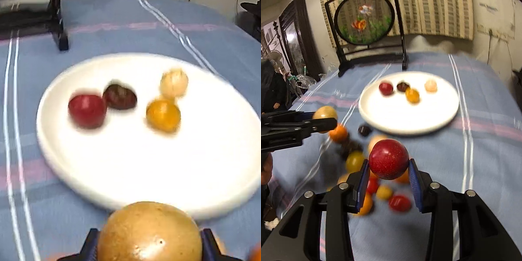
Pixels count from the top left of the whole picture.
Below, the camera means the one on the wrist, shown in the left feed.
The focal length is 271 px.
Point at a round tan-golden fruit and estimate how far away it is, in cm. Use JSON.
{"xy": [150, 251], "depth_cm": 9.7}
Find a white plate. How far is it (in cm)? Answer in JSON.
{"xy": [193, 190], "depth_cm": 26.7}
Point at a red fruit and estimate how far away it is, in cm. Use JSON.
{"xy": [86, 111], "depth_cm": 27.0}
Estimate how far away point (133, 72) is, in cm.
36.1
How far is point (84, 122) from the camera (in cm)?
27.7
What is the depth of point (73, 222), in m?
0.23
